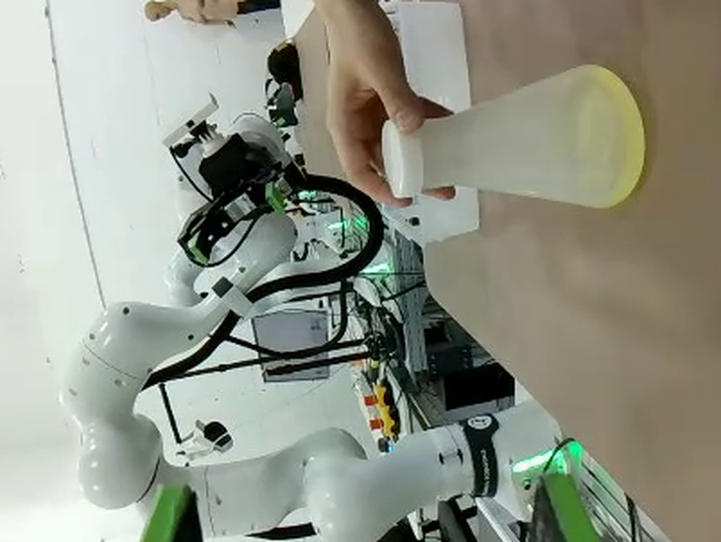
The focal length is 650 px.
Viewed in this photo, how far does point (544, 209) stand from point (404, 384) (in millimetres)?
1541

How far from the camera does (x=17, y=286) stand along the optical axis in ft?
13.419

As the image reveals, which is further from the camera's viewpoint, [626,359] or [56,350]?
[56,350]

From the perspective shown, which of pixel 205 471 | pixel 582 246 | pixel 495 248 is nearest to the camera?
pixel 582 246

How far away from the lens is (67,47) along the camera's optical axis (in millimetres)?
3795

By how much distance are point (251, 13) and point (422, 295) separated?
112.74 inches

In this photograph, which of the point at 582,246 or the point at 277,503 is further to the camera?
the point at 277,503

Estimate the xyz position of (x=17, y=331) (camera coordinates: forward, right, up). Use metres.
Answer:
(4.164, -2.437, -0.389)

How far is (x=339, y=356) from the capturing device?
7.794 ft

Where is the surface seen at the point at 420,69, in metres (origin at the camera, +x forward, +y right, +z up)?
(0.693, 0.066, 0.223)

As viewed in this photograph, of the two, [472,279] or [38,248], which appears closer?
[472,279]

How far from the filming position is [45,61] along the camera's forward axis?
378.8 cm

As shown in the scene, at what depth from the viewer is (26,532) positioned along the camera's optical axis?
3432mm

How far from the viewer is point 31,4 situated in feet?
12.015

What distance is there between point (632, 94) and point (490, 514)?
0.916 meters

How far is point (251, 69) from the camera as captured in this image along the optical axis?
4153 millimetres

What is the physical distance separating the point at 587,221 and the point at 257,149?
1.255ft

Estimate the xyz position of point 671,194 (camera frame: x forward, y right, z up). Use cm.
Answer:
(39.3, 20.4, 5.3)

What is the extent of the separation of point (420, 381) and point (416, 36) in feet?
4.986

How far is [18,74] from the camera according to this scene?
375.5 cm

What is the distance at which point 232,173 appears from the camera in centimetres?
71.0

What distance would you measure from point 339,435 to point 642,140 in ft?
2.195

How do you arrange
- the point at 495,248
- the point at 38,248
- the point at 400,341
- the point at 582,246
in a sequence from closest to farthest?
the point at 582,246 → the point at 495,248 → the point at 400,341 → the point at 38,248
